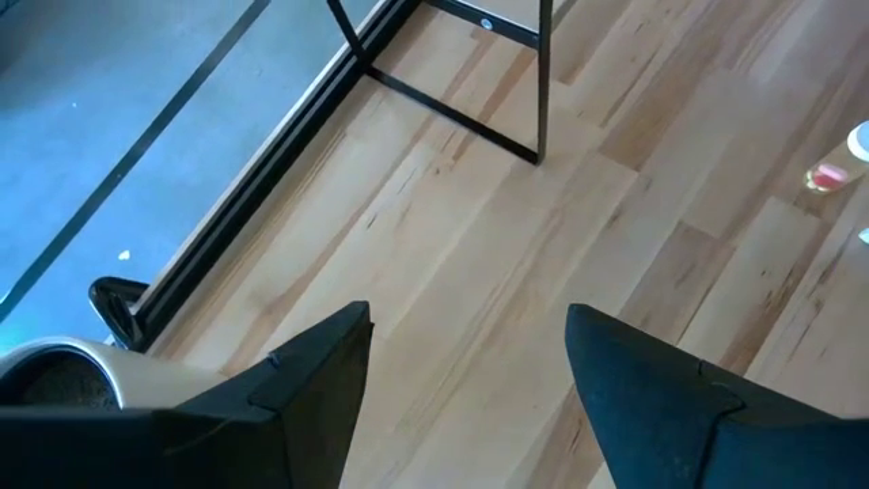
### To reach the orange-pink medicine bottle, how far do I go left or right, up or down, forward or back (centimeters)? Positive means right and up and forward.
25.5, 0.9, 19.0

